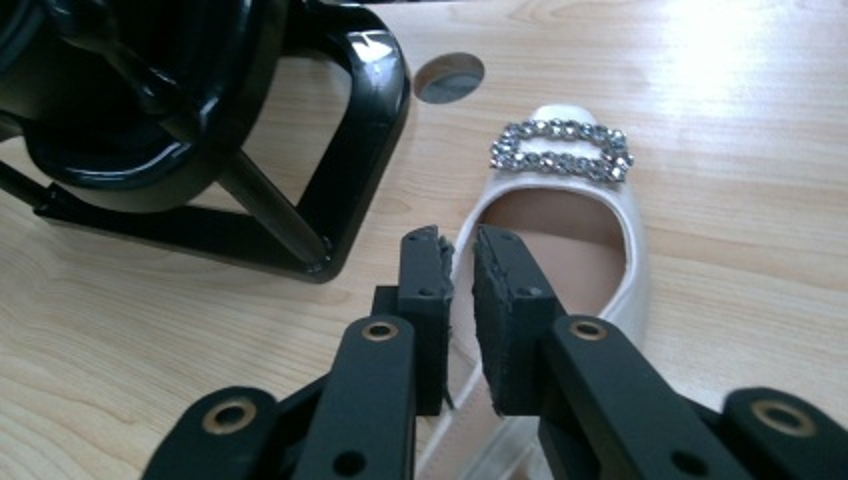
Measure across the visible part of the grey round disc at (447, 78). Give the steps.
Actual size ≈ 4.8 cm
Opposite edges: (415, 78), (483, 78)
Apparent size = 483 − 415 = 68 px
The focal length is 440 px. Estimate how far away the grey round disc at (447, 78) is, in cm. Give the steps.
Distance = focal length × actual size ÷ apparent size = 440 × 4.8 ÷ 68 = 31.1 cm
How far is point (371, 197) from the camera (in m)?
0.252
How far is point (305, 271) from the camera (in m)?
0.228
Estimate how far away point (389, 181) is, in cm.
25.9
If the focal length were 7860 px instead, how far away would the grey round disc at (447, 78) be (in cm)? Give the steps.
Distance = focal length × actual size ÷ apparent size = 7860 × 4.8 ÷ 68 = 554.8 cm
